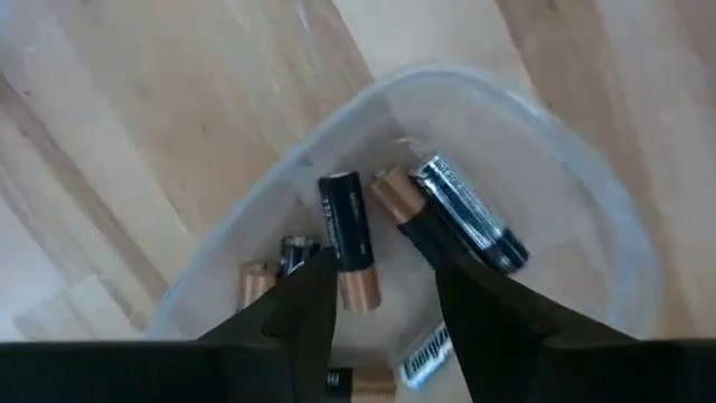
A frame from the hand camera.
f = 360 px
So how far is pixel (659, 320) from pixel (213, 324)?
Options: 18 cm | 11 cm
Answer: 18 cm
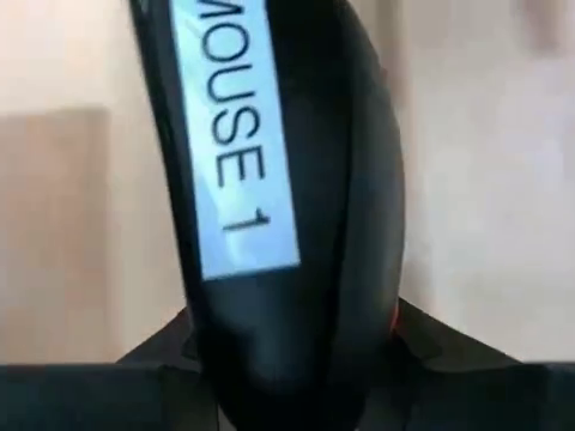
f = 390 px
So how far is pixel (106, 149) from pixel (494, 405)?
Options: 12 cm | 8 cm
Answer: 12 cm
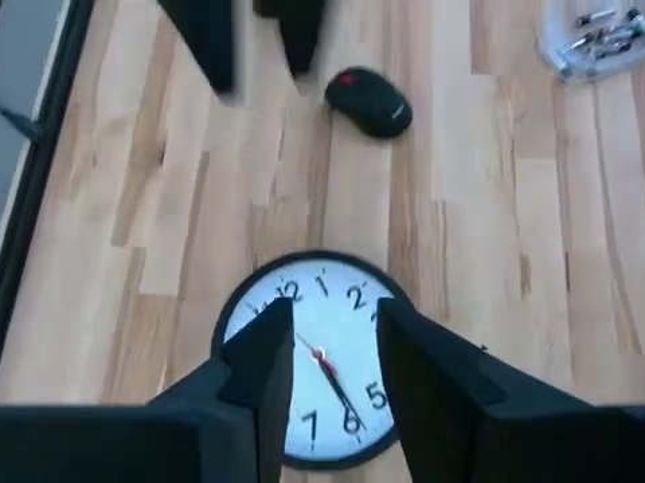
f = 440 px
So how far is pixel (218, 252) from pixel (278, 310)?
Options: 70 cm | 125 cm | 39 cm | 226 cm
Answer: 39 cm
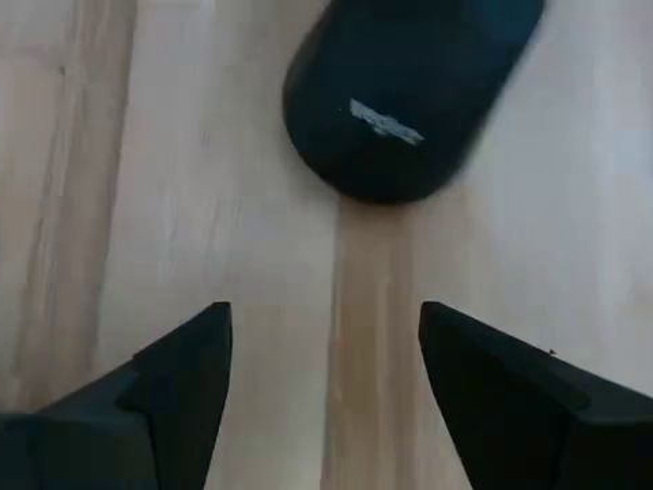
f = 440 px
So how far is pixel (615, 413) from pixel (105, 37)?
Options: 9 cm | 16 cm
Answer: 16 cm
